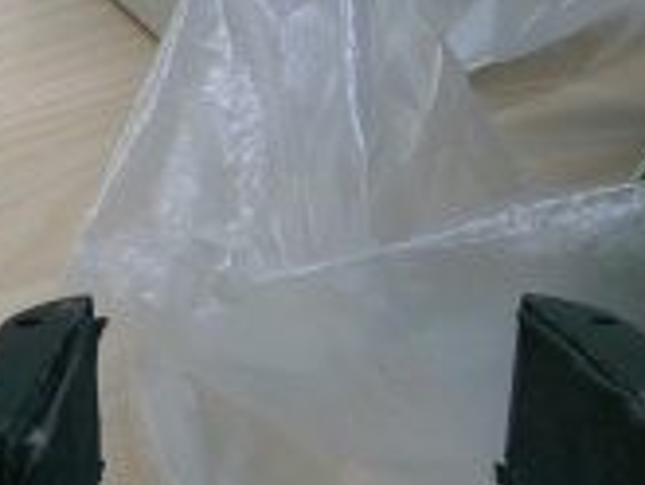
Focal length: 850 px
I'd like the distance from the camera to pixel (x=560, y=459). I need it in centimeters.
8.9 centimeters
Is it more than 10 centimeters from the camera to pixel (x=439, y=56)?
yes
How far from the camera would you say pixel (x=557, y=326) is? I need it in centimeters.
9.2 centimeters
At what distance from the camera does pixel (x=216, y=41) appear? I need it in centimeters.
16.3 centimeters
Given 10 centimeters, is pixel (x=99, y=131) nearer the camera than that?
no
